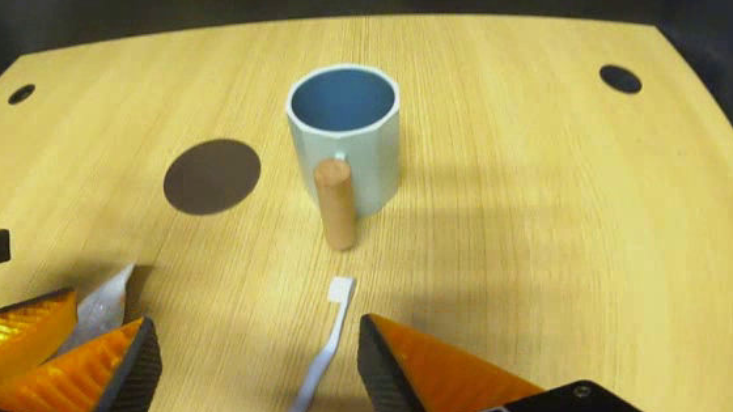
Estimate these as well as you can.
[request] When you look at this photo, can you tell me which of the two, the toothbrush @ (308, 381) or point (228, 200), is positioned farther away from the camera that took it?
[reply] Point (228, 200)
[request] Please tell me the depth of point (68, 399) as seen from the camera.
[reply] 8.3 cm
[request] What is the depth value of point (85, 132)?
[reply] 42.8 cm
[request] What's the range from the camera to point (579, 253)?
[reply] 31.2 cm
